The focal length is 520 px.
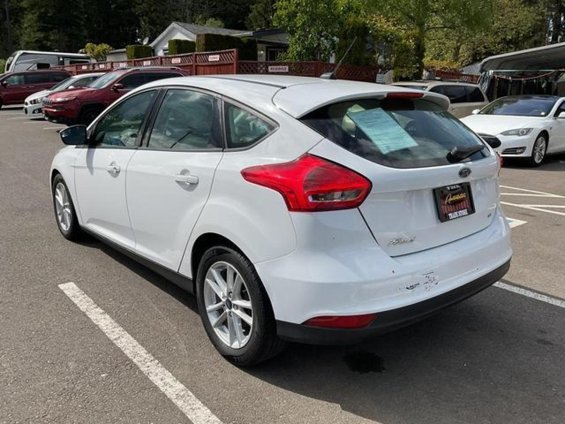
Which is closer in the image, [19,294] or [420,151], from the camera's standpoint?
[420,151]

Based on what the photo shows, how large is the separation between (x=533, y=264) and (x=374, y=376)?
260cm

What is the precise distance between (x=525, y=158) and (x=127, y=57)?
32117 millimetres

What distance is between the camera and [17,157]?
10523 millimetres

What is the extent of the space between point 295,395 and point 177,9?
211 ft

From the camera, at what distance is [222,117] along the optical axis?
3158 millimetres

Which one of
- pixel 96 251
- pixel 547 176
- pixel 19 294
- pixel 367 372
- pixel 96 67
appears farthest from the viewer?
pixel 96 67

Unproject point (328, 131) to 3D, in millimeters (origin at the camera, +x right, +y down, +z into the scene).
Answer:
(242, -422, 2719)

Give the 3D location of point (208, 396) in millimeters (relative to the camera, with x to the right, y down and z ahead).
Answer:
(-398, 986, 2768)

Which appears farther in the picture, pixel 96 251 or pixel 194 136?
pixel 96 251

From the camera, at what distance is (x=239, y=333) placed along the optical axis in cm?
302

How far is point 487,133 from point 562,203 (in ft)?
10.3

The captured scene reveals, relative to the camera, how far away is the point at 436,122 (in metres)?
3.21

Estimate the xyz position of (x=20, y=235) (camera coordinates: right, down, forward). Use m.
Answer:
(-2.75, 0.25, 5.41)

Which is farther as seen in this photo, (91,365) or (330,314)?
(91,365)

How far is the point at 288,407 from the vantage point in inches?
106

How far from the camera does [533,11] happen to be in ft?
125

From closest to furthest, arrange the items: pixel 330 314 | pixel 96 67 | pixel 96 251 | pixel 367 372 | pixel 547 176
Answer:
pixel 330 314 < pixel 367 372 < pixel 96 251 < pixel 547 176 < pixel 96 67

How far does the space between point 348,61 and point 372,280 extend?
19.2 metres

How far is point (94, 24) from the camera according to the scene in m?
58.8

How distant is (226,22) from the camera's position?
6475 centimetres

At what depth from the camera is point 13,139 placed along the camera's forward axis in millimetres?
13359

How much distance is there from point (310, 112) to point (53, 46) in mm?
60732
